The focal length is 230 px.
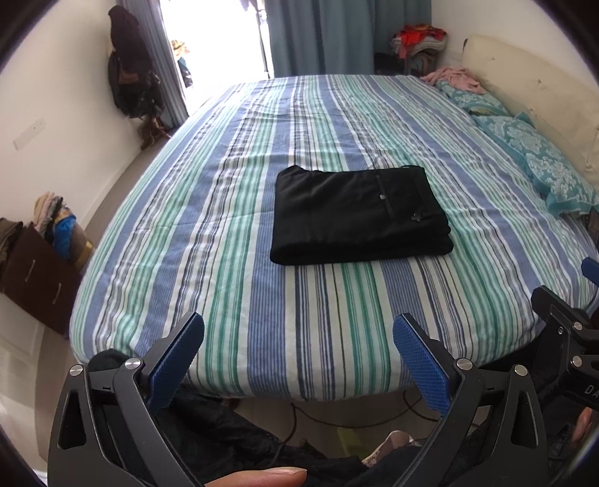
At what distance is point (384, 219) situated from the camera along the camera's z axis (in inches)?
14.11

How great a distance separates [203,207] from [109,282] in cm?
28.4

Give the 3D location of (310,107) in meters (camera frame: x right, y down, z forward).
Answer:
(0.047, -0.562, 0.846)

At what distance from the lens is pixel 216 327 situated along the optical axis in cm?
30.1

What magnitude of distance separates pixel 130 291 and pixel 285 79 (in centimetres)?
153.1

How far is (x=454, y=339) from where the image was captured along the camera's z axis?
0.252 m

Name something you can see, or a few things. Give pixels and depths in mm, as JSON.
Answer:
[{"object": "folded black fabric pants", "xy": [360, 215], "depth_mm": 372}, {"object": "striped bed sheet", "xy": [262, 319], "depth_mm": 304}]

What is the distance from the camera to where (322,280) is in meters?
0.338

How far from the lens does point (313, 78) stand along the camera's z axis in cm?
123.9

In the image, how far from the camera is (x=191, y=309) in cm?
32.3

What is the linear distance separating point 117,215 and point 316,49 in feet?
7.270

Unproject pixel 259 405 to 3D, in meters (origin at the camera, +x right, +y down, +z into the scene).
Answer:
(-0.118, 0.482, 0.566)

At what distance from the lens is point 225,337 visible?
291 millimetres

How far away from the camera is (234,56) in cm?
207.5

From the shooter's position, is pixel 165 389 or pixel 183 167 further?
pixel 183 167

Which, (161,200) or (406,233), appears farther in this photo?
(161,200)

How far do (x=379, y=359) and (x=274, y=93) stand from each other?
126.8cm

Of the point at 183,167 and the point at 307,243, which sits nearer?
the point at 307,243
